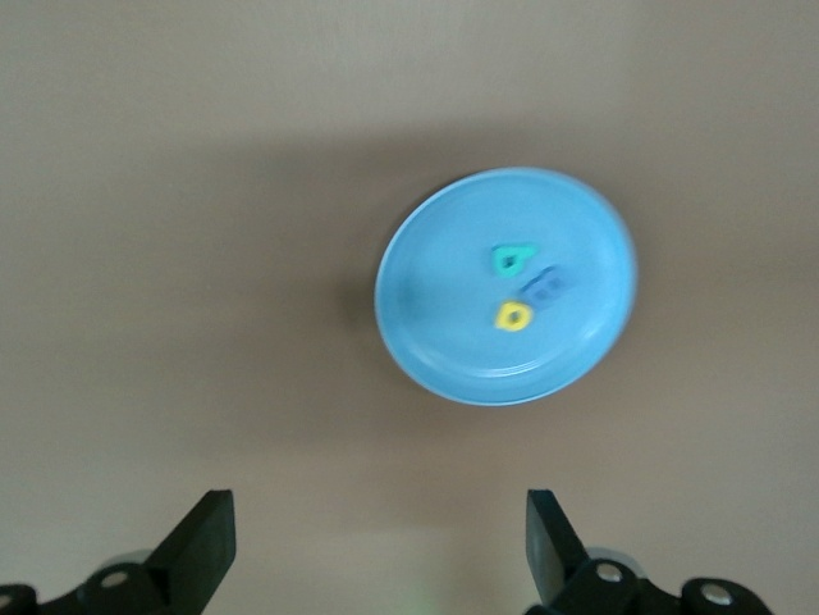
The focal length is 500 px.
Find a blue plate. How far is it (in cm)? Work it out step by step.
Pixel: (507, 281)
Endpoints: (376, 286), (635, 286)
Apparent size = 635 - 376 = 259 px
Actual size: about 19.8 cm
Depth = focal length * actual size / apparent size = 500 * 19.8 / 259 = 38.2 cm
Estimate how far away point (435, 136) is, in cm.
35.1
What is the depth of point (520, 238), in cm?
37.9
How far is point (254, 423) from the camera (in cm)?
44.3
